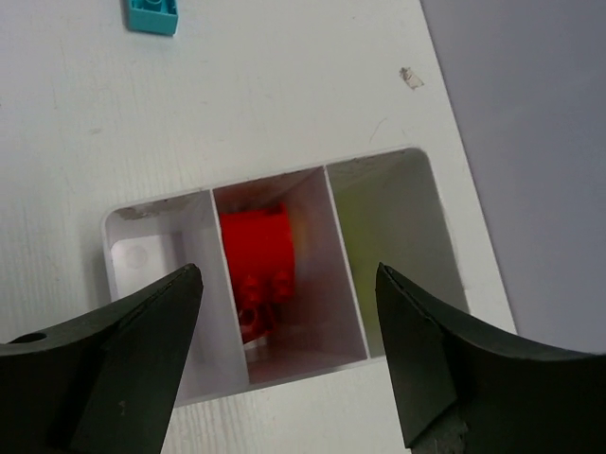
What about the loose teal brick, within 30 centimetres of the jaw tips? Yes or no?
Yes.
